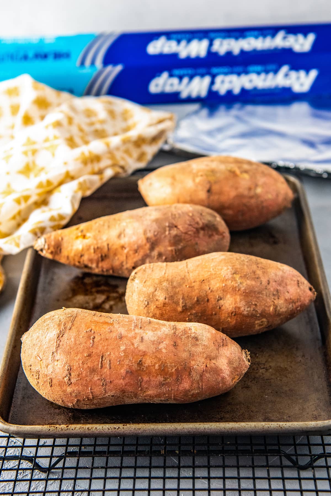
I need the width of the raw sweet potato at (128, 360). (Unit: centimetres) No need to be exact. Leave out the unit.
6
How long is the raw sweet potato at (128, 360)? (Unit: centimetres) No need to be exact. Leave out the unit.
16
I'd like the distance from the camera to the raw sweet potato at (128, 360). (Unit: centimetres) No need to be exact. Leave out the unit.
52
